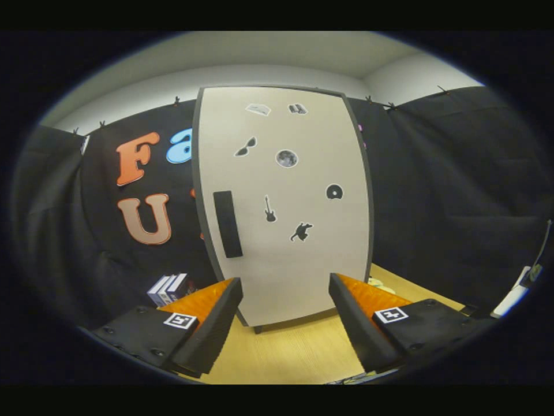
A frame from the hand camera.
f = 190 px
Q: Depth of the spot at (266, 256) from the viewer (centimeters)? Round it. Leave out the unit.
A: 34
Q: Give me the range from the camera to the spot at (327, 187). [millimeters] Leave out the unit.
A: 361
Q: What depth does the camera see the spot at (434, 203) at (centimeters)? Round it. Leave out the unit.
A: 76
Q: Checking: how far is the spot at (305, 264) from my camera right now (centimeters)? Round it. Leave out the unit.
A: 36
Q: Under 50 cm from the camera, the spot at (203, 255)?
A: no
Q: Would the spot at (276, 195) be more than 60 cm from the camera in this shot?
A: no
